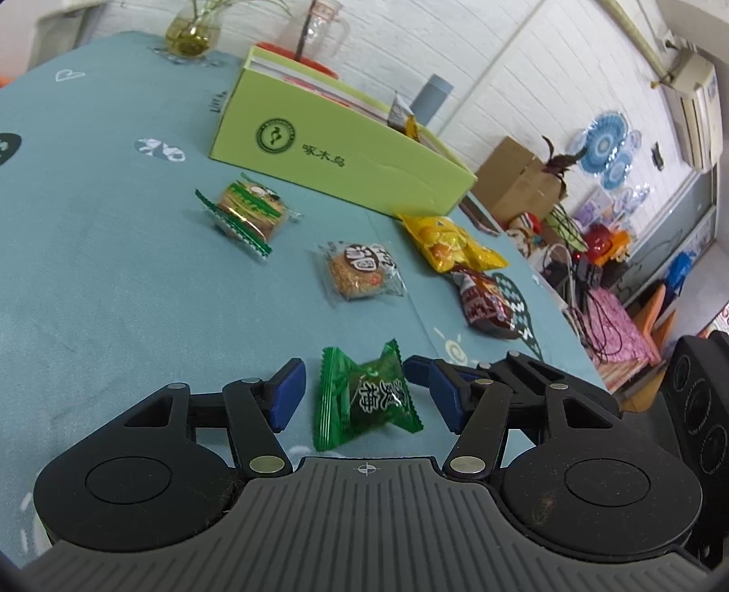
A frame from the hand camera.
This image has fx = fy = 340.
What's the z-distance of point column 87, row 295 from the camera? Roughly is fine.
13cm.

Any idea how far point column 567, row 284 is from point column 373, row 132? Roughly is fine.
78cm.

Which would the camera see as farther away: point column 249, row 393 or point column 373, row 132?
Point column 373, row 132.

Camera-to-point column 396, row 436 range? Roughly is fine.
19cm.

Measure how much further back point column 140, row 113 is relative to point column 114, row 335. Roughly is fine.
13cm.

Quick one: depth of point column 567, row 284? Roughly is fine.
83cm.

